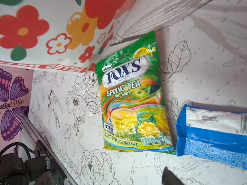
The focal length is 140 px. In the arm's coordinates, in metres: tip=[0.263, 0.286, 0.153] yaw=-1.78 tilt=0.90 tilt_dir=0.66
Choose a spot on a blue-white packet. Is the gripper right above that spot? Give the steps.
Blue-white packet: at (240, 134)
Where the gripper would land: (170, 144)
Error right in the picture ≈ 0.069 m
Error up in the picture ≈ 0.020 m
Picture right, in the arm's axes = (cos(yaw), sin(yaw)) = (cos(-1.78), sin(-1.78)) = (-0.208, -0.978)
Picture up, in the arm's axes = (-sin(yaw), cos(yaw)) = (0.978, -0.208)
Move = error right × picture right + error up × picture up = 0.069 × (-0.208, -0.978) + 0.020 × (0.978, -0.208) = (0.005, -0.072) m
Target = tip + move = (0.263, 0.286) + (0.005, -0.072) = (0.268, 0.214) m
Length of the move = √(0.005² + (-0.072)²) = 0.072 m
Lined up (within 0.02 m)? 0.072 ≥ 0.02, so no
